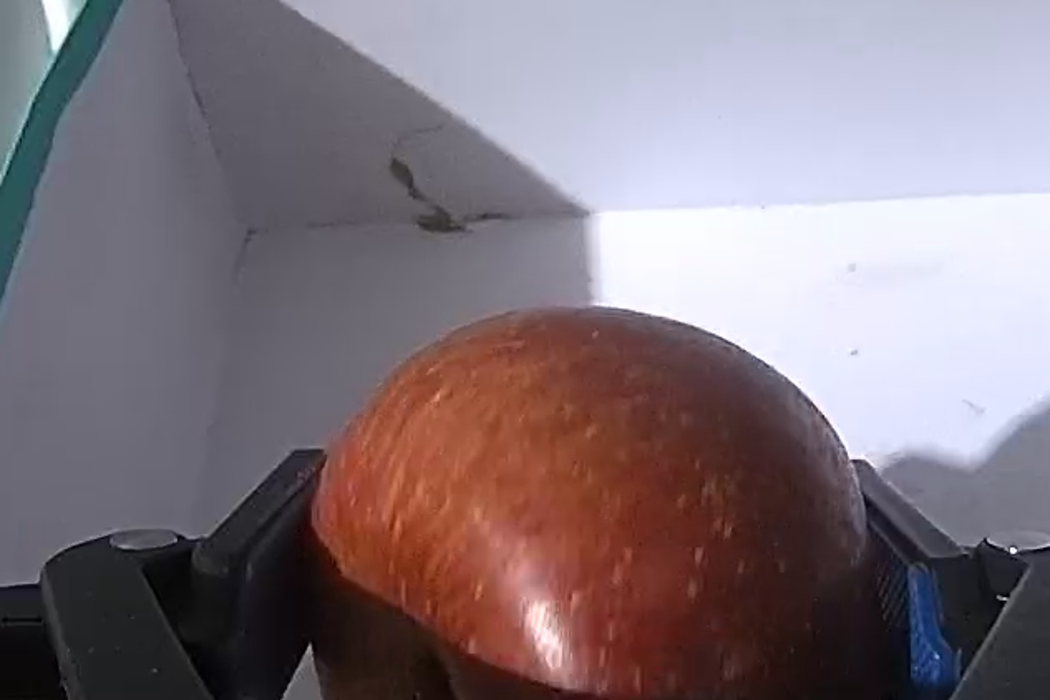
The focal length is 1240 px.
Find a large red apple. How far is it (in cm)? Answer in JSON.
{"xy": [594, 581], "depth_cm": 9.5}
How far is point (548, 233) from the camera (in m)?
0.33
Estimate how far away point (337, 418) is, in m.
0.29
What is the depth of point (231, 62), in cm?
29.1
